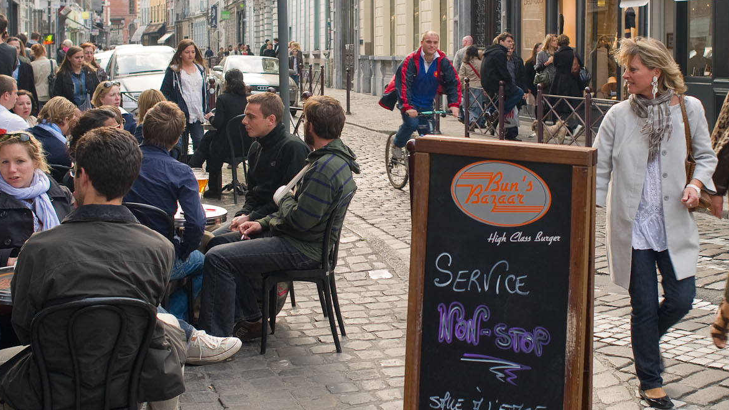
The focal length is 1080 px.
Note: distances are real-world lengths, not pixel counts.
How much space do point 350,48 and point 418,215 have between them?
2793 cm

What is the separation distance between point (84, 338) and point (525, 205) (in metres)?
1.57

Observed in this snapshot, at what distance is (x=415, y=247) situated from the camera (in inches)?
156

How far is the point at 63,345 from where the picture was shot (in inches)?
146

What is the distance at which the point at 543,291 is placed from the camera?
3.83m

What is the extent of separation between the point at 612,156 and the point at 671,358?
140cm

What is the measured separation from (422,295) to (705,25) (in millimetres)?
12480

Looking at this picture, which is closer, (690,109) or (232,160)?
(690,109)

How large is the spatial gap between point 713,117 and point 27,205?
11.4 m

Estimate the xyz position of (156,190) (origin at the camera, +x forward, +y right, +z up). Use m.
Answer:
(5.82, -1.10, 0.08)

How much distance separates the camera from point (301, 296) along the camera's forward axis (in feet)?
24.1

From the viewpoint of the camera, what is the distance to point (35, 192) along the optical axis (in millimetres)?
5134

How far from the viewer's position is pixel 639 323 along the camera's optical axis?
4.95 meters

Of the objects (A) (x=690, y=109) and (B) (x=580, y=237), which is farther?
(A) (x=690, y=109)

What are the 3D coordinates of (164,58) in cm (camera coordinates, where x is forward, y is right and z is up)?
(1949, -355, 260)

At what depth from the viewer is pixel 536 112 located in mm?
14241

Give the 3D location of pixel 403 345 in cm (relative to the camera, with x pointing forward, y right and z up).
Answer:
(609, 22, -79)

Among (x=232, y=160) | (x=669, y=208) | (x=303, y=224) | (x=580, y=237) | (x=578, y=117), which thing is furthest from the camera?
(x=578, y=117)

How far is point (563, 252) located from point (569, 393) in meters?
0.50

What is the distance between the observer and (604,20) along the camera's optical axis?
18.5 metres

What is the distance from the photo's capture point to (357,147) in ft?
56.0

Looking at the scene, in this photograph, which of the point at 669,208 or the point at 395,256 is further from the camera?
the point at 395,256

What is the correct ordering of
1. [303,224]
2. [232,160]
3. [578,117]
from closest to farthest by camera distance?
[303,224], [232,160], [578,117]
